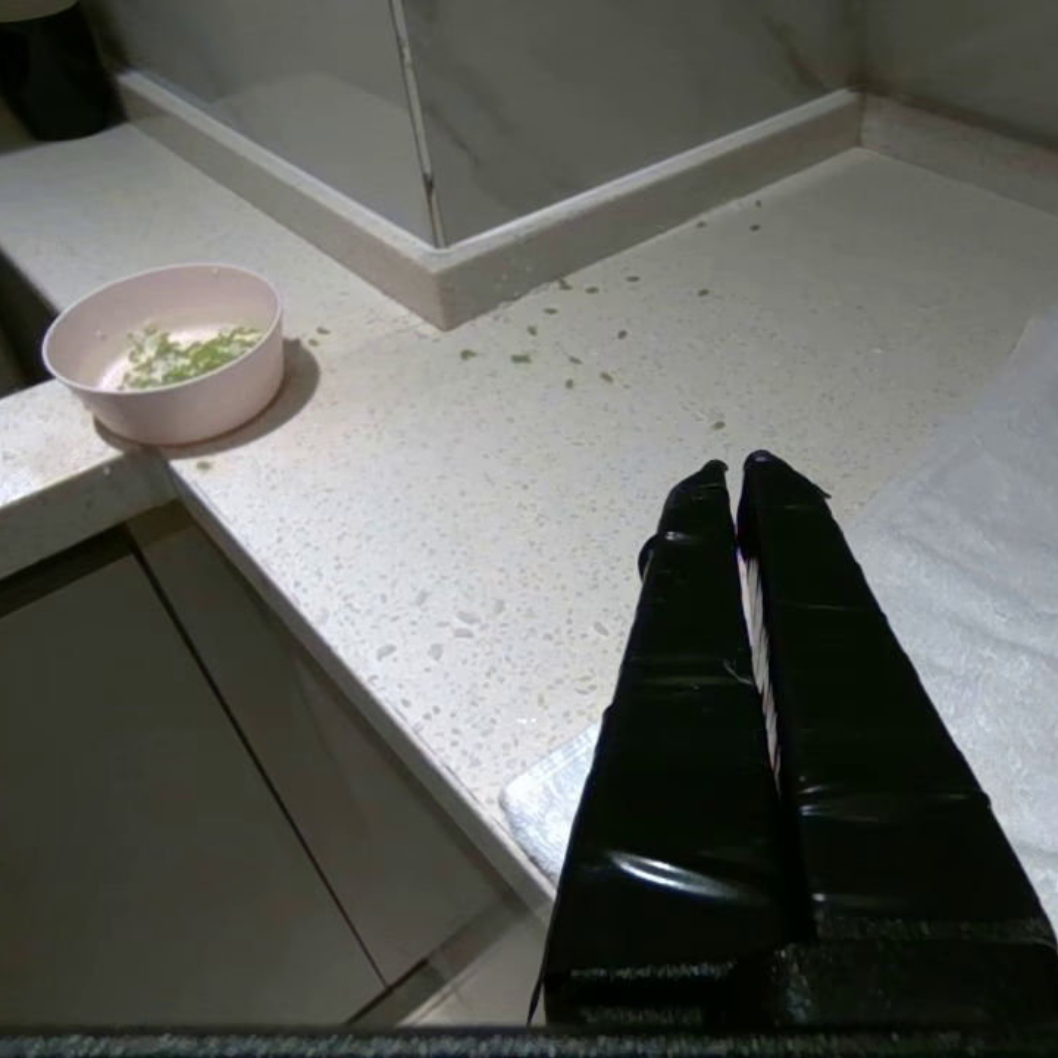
Before I pick it up, is the bowl wider than 20 centimeters?

Nope.

Can you tell how far the bowl is from the camera? Answer in a sentence.

In this image, the depth of the bowl is roughly 54.9 centimeters.

